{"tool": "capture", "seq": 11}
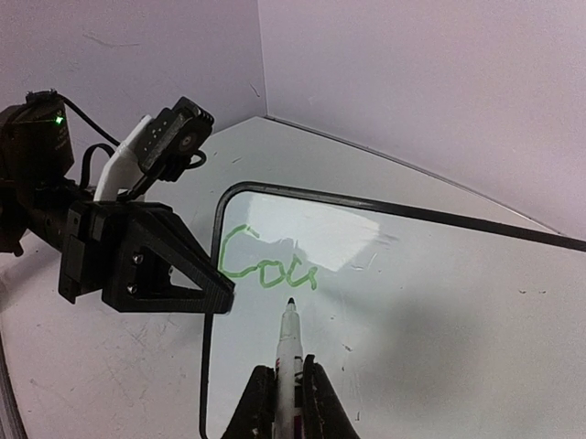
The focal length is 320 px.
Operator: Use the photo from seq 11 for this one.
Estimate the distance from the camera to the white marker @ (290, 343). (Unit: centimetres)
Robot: approx. 10.6 centimetres
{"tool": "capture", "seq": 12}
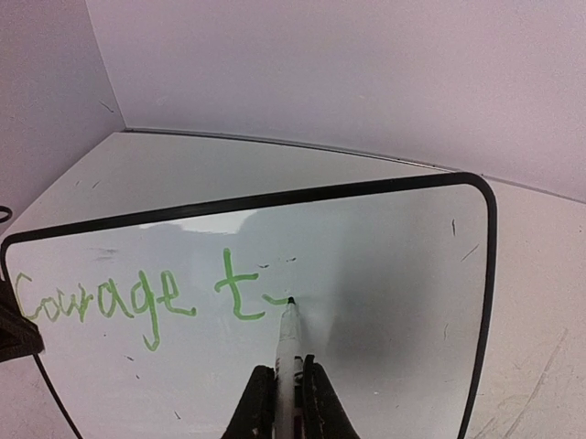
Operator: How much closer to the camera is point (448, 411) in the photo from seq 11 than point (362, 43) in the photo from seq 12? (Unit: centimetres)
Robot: 27.2 centimetres
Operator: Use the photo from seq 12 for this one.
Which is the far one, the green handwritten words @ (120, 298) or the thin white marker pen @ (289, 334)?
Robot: the green handwritten words
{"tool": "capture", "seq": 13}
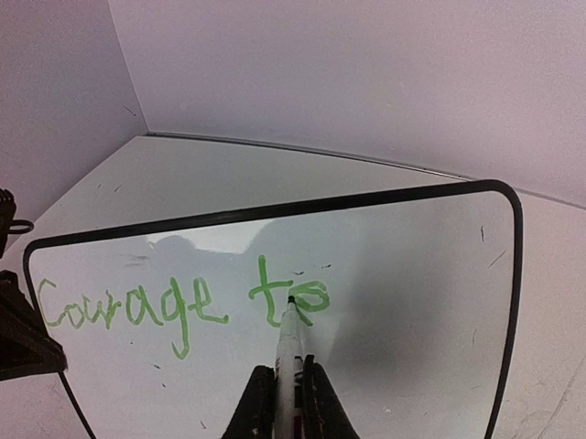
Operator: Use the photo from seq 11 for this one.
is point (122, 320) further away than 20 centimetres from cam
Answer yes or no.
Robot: yes
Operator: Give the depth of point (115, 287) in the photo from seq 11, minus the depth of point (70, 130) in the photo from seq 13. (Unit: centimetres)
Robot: -39.5 centimetres
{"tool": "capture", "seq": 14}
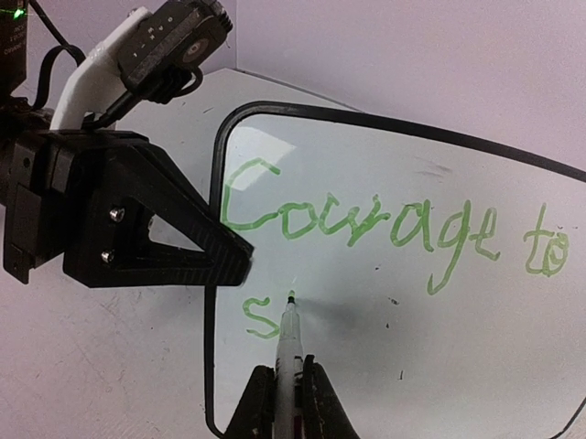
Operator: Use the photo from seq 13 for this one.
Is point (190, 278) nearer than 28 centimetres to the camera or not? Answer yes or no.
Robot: yes
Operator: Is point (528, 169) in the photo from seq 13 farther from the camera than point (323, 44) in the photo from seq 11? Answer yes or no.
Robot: no
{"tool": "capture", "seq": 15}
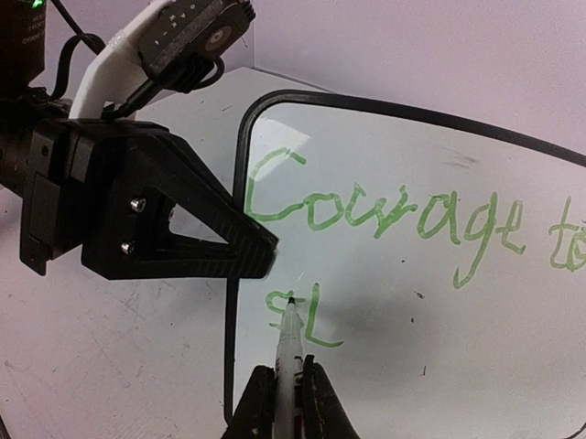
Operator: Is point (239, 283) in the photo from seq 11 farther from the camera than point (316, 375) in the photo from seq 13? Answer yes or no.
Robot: yes
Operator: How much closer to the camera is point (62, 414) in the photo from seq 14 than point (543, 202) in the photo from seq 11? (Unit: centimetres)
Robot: 23.5 centimetres
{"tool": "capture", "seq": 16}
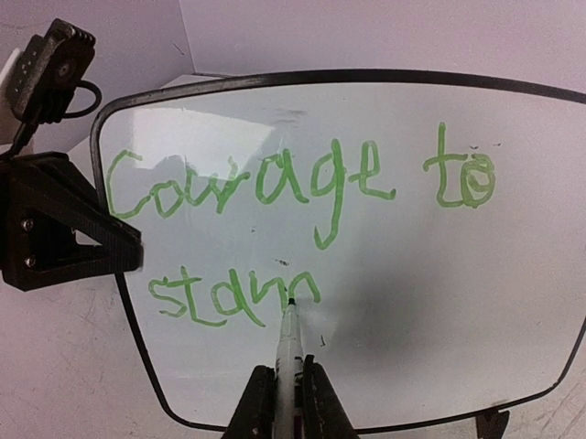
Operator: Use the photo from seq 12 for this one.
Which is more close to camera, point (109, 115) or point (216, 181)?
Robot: point (216, 181)
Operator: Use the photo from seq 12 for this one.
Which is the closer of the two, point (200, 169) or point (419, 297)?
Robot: point (419, 297)
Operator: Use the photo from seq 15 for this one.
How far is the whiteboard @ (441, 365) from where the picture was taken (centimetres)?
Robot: approx. 13.9 centimetres
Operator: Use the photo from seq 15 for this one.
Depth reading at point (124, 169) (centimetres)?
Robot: approx. 11.6 centimetres
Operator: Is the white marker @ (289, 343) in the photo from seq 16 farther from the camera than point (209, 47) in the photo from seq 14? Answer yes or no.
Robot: no
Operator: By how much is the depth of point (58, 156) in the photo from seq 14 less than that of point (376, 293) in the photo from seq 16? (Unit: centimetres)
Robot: 4.4 centimetres
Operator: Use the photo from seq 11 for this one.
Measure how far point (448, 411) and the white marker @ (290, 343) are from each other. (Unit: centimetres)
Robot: approx. 11.8 centimetres
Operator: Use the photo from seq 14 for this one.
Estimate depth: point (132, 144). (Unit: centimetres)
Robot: approx. 13.1 centimetres
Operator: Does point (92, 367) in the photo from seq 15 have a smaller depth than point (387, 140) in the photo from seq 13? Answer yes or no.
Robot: yes
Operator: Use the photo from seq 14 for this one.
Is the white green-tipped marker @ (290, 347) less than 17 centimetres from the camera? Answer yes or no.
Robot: yes
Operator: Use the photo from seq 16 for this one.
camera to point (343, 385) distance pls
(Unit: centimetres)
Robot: approx. 15.6 centimetres
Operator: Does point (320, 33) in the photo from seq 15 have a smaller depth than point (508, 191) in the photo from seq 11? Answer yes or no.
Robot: no
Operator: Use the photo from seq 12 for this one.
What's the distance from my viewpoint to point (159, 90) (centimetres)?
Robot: approx. 62.9 centimetres
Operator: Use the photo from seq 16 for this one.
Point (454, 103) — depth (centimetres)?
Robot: approx. 11.5 centimetres
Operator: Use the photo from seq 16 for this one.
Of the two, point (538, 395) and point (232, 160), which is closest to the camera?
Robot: point (232, 160)
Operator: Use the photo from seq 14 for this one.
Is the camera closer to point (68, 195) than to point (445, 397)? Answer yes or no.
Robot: yes
